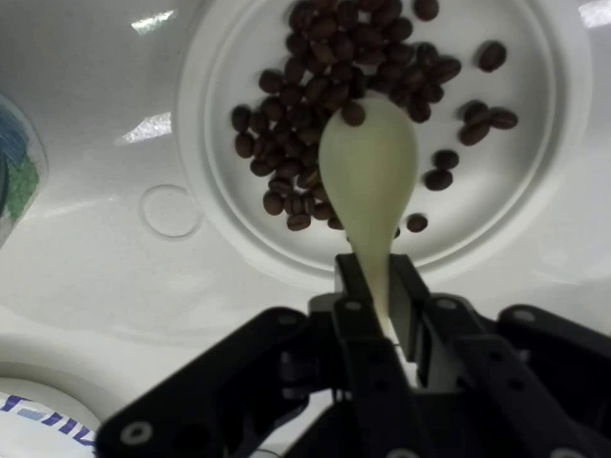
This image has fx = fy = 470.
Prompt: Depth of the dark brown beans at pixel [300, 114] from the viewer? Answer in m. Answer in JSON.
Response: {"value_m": 0.181}

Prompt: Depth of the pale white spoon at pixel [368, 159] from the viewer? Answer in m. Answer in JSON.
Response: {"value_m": 0.169}

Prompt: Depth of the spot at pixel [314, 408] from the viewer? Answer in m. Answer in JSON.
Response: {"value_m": 0.288}

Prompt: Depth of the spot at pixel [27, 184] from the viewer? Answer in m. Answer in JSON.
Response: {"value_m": 0.182}

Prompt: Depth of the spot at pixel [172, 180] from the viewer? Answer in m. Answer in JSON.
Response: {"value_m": 0.200}

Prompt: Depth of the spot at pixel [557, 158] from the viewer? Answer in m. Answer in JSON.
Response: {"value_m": 0.191}

